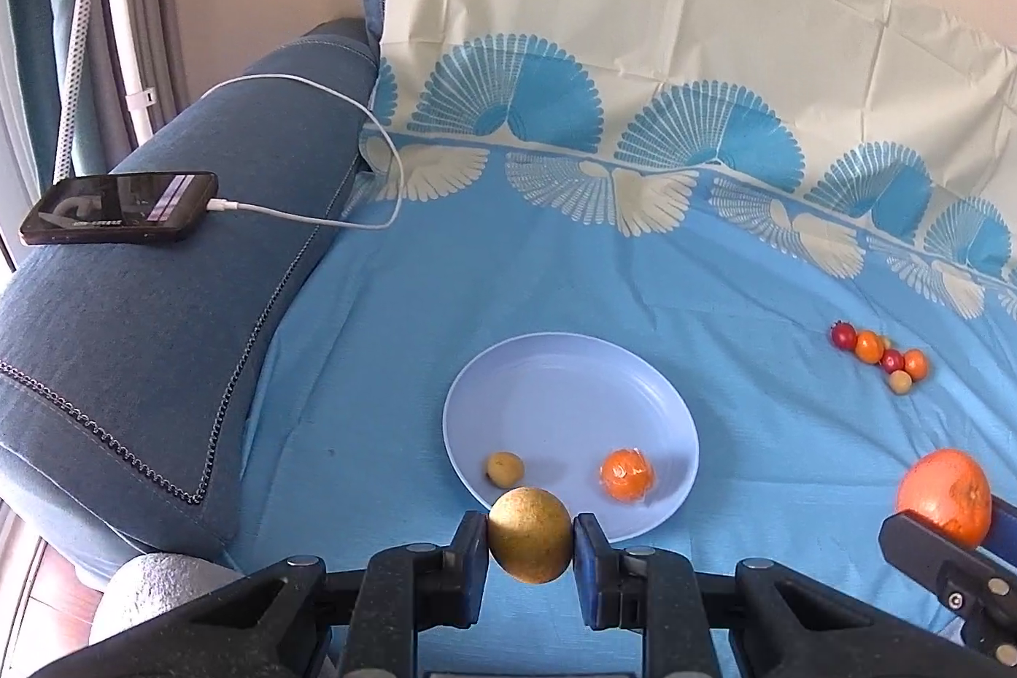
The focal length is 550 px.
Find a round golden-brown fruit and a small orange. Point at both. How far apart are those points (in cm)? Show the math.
Round golden-brown fruit: pixel (529, 544), depth: about 13.1 cm
Small orange: pixel (626, 474), depth: about 36.6 cm
Offset across the image: about 6.6 cm
Depth offset = 36.6 - 13.1 = 23.5 cm
Straight-line distance = sqrt(offset across the image^2 + depth offset^2) = sqrt(6.6^2 + 23.5^2) = 24.4 cm
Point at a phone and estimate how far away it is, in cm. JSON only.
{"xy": [120, 206], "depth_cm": 28.3}
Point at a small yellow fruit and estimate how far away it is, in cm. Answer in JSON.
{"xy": [504, 467], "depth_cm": 37.1}
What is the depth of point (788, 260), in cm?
61.1
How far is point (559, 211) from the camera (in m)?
0.619
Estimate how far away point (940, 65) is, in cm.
54.9
